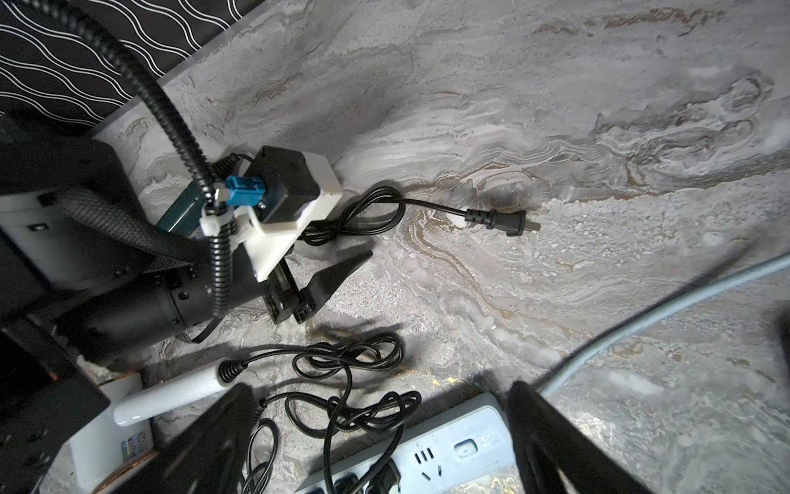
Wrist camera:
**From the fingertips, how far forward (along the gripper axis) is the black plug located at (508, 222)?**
6.1 inches.

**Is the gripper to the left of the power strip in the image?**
Yes.

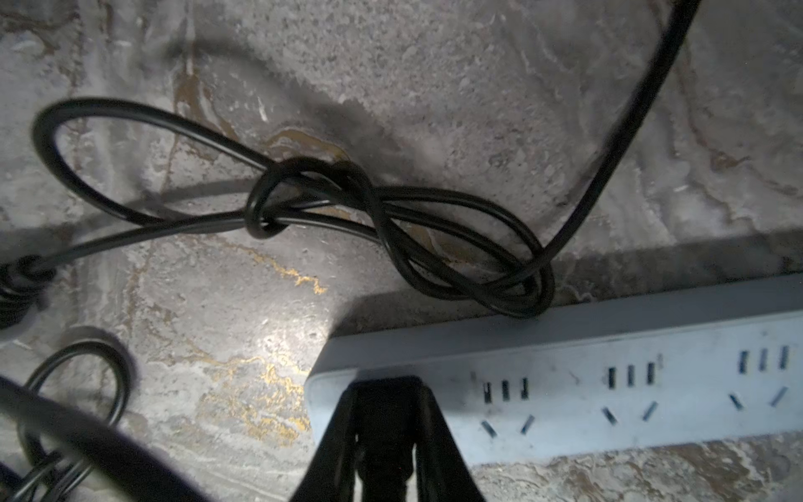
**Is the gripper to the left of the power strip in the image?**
Yes.

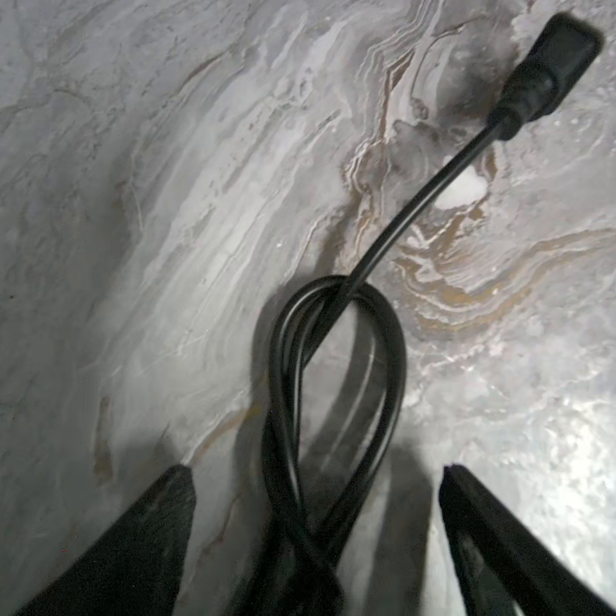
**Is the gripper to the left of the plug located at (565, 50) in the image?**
Yes.

